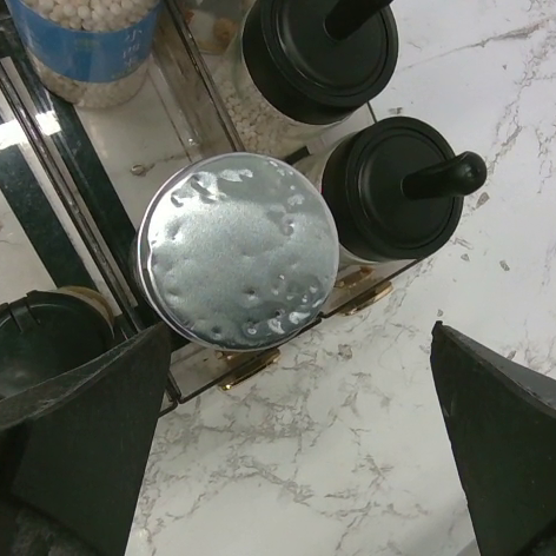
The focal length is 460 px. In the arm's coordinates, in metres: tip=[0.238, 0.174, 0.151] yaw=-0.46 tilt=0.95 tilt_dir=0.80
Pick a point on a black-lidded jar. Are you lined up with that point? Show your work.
Black-lidded jar: pixel (290, 79)
Where the gripper would land if it went straight down: (210, 313)
Gap right in the picture ≈ 0.008 m
Gap up in the picture ≈ 0.097 m
Picture right, in the arm's axes = (cos(yaw), sin(yaw)) = (cos(-0.46), sin(-0.46)) = (0.896, -0.444)
Picture up, in the arm's axes = (-sin(yaw), cos(yaw)) = (0.444, 0.896)
Move = gap right * picture right + gap up * picture up = 0.008 * (0.896, -0.444) + 0.097 * (0.444, 0.896) = (0.050, 0.083) m
Goal = tip + move = (0.238, 0.174) + (0.050, 0.083) = (0.288, 0.257) m
Distance to move = sqrt(0.050^2 + 0.083^2) = 0.097 m
Lined up (within 0.02 m)? 0.097 >= 0.02, so no
